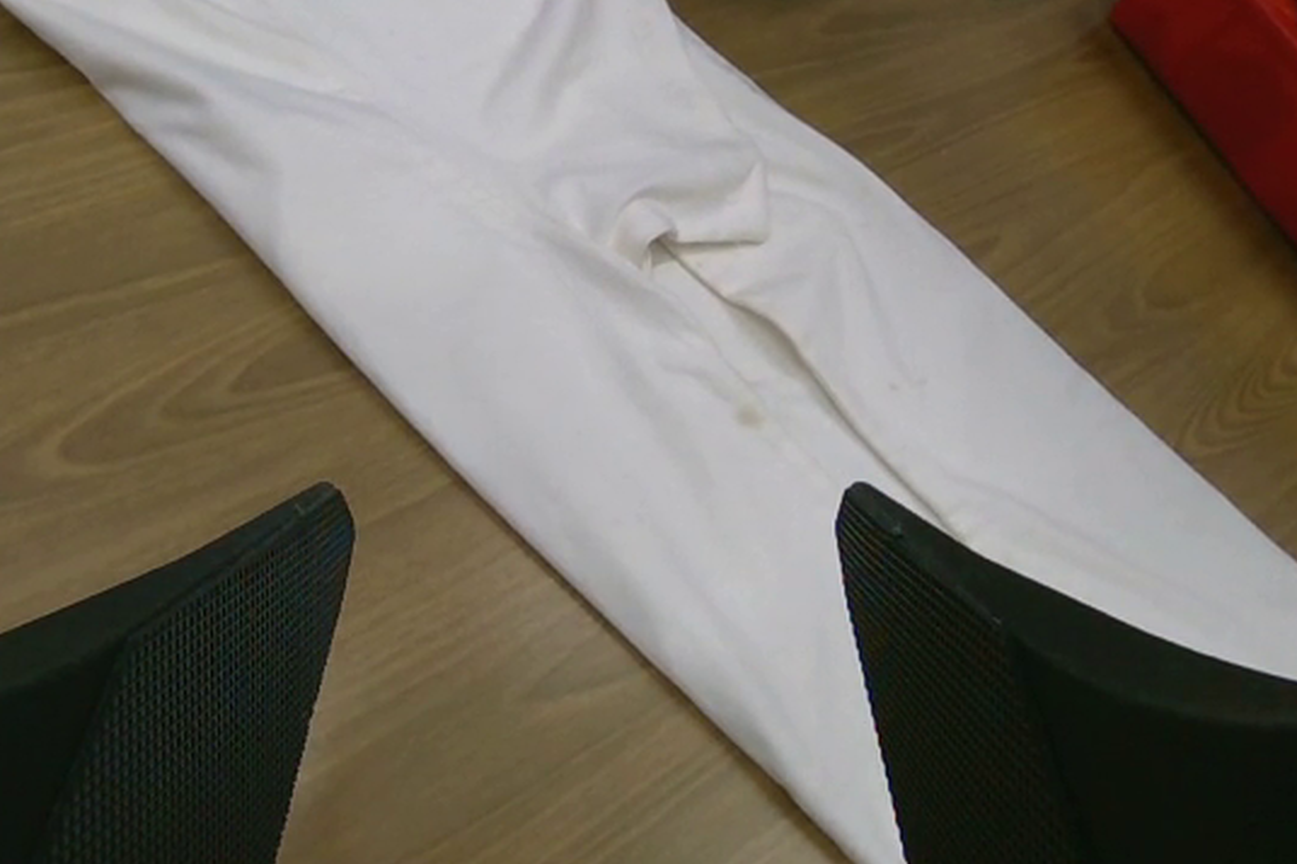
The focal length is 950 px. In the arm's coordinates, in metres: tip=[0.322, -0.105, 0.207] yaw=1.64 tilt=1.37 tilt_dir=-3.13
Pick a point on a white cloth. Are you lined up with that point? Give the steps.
White cloth: pixel (666, 325)
Going straight down, the gripper lands at: (455, 707)
Offset right in the image ≈ 0.069 m
Offset up in the image ≈ 0.148 m
Image right, in the arm's axes = (cos(yaw), sin(yaw)) = (cos(1.64), sin(1.64)) = (-0.069, 0.998)
Image up, in the arm's axes = (-sin(yaw), cos(yaw)) = (-0.998, -0.069)
Move = offset right * image right + offset up * image up = 0.069 * (-0.069, 0.998) + 0.148 * (-0.998, -0.069) = (-0.152, 0.059) m
Goal = tip + move = (0.322, -0.105) + (-0.152, 0.059) = (0.170, -0.046) m
Distance to move = sqrt((-0.152)^2 + 0.059^2) = 0.163 m
Lined up (within 0.02 m)? 0.163 >= 0.02, so no
